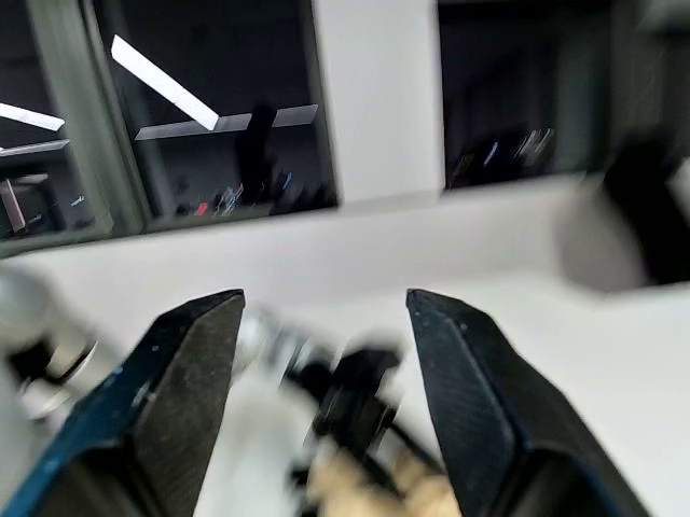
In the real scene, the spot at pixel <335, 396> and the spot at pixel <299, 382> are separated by 5.7 cm, point to point.
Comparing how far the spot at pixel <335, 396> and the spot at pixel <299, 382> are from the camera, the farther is the spot at pixel <299, 382>.
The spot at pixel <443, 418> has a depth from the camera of 7.4 cm.
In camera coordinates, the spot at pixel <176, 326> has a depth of 6.8 cm.
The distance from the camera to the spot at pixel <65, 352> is 29.0 cm.
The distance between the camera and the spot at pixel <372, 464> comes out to 25.8 cm.
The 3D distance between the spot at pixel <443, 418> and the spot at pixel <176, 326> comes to 6.2 cm.
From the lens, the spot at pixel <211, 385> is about 7.7 cm away.
